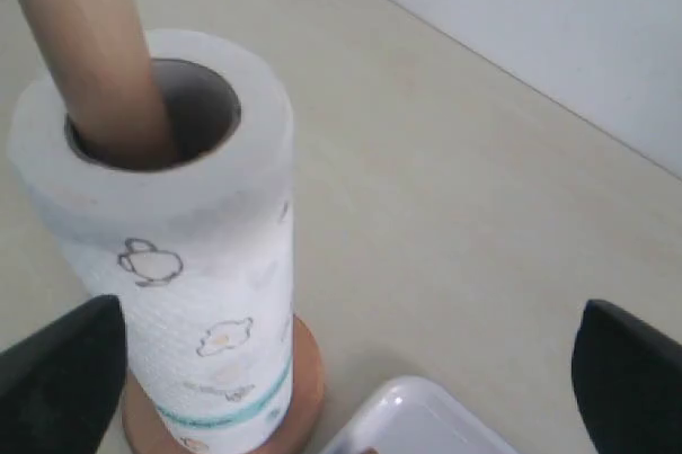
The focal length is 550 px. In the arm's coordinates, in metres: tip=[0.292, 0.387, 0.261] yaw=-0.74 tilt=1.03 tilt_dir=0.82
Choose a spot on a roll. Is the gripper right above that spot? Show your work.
Roll: at (188, 240)
Going straight down, the gripper lands: below the picture
Gap right in the picture ~ -0.043 m
Gap up in the picture ~ 0.029 m
Picture right, in the arm's axes = (cos(yaw), sin(yaw)) = (cos(-0.74), sin(-0.74)) = (0.738, -0.674)
Picture up, in the arm's axes = (-sin(yaw), cos(yaw)) = (0.674, 0.738)
Move = gap right * picture right + gap up * picture up = -0.043 * (0.738, -0.674) + 0.029 * (0.674, 0.738) = (-0.012, 0.050) m
Goal = tip + move = (0.292, 0.387) + (-0.012, 0.050) = (0.280, 0.437) m
Distance to move = sqrt((-0.012)**2 + 0.050**2) = 0.051 m
Lined up (within 0.02 m)? 0.051 >= 0.02, so no
